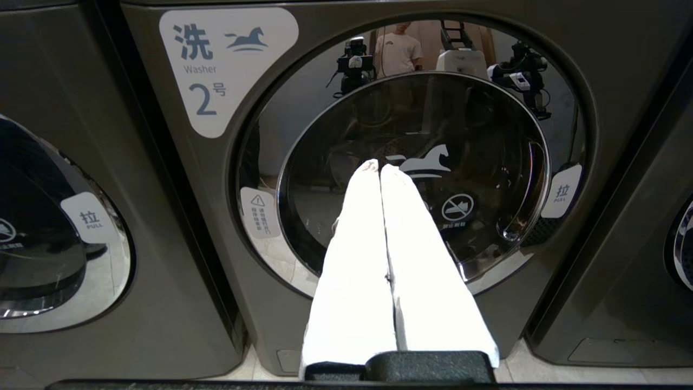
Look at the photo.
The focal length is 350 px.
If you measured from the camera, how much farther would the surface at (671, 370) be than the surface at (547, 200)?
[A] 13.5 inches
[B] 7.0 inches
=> A
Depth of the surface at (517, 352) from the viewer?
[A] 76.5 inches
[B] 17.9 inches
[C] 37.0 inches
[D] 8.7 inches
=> C
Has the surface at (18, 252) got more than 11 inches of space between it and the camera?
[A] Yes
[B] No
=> A
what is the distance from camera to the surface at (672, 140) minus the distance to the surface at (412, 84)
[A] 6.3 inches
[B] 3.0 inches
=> B
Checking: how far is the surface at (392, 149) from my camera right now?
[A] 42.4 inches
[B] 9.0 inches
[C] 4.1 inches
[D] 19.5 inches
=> D
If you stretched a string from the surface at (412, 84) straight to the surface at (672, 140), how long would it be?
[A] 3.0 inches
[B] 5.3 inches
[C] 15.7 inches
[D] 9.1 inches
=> C
